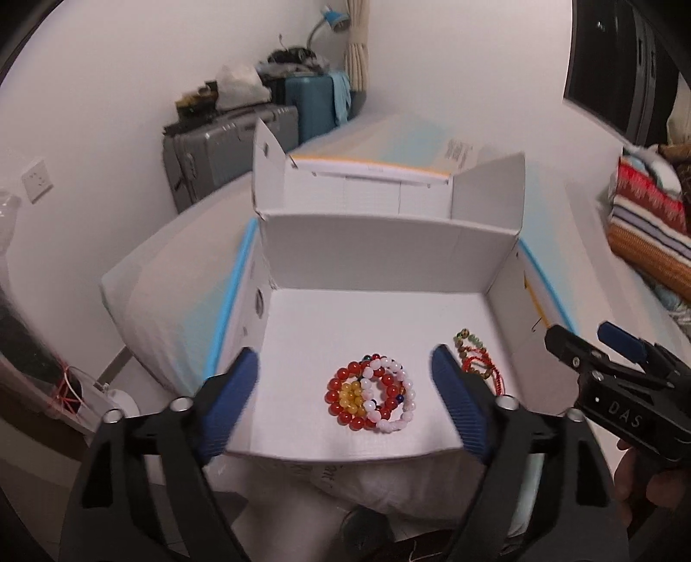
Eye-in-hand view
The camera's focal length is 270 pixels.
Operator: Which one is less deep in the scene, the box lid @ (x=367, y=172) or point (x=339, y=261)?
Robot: Point (x=339, y=261).
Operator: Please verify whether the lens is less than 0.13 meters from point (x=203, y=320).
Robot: No
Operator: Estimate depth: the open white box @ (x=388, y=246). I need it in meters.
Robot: Looks like 0.310 meters.
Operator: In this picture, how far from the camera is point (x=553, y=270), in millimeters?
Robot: That's 457 millimeters.
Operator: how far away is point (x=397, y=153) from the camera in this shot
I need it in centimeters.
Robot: About 82.2 centimeters.
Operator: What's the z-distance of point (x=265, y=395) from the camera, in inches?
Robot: Around 10.1 inches.
